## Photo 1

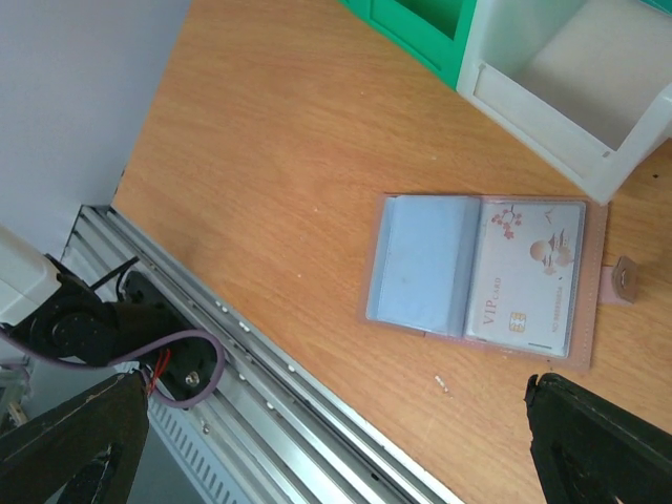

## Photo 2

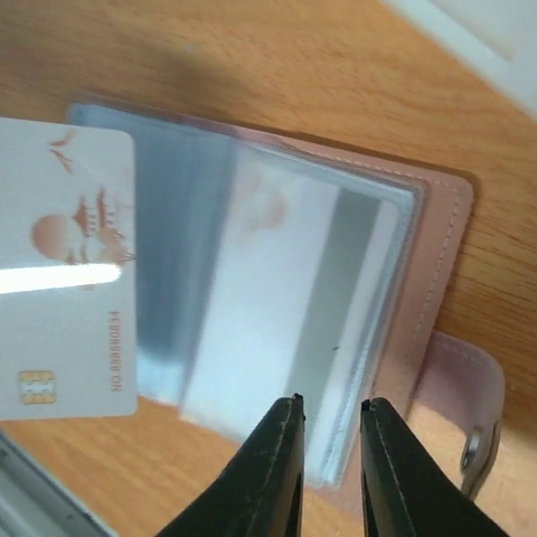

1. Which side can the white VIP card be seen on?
left
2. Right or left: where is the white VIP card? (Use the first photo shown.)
right
